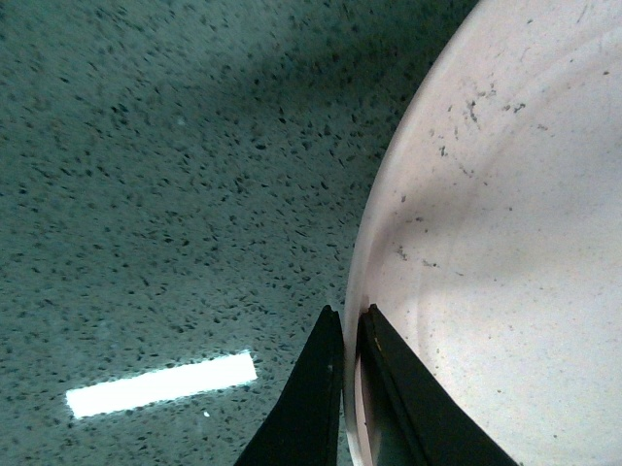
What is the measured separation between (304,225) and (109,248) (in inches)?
2.72

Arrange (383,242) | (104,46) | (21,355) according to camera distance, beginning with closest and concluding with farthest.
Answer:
(383,242)
(104,46)
(21,355)

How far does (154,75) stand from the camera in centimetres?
12.4

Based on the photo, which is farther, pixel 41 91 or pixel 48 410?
pixel 48 410

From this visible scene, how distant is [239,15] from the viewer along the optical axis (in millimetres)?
120

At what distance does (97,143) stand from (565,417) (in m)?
0.18

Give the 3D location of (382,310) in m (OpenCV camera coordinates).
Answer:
(0.020, 0.020, 0.109)

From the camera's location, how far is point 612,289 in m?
0.12

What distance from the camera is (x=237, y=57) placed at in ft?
0.40

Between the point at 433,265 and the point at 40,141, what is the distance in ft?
0.44

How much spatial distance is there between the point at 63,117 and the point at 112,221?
0.121ft

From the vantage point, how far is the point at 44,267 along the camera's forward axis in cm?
13.7

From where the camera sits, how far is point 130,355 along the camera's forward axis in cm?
14.4

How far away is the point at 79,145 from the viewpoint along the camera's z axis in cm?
12.8

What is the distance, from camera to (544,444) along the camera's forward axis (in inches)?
5.07

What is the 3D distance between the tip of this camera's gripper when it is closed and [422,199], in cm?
3.8

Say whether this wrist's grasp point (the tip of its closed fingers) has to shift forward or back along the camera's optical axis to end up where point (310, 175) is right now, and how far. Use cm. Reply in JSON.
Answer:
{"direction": "forward", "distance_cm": 2.9}

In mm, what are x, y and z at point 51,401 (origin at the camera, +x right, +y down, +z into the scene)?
(-100, 63, 148)

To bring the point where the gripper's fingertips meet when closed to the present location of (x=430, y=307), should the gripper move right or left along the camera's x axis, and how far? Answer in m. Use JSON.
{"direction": "right", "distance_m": 0.027}

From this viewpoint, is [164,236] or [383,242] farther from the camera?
[164,236]

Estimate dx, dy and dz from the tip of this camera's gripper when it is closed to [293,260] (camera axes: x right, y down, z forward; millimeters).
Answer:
(-15, -14, 35)

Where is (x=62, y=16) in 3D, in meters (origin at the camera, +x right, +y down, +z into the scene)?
(-0.077, -0.069, 0.120)

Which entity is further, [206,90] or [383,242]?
[206,90]

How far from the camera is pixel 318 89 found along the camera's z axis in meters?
0.12

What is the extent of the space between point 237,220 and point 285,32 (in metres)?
0.06

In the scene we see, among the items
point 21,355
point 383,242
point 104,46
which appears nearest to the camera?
point 383,242

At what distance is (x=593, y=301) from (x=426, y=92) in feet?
0.28
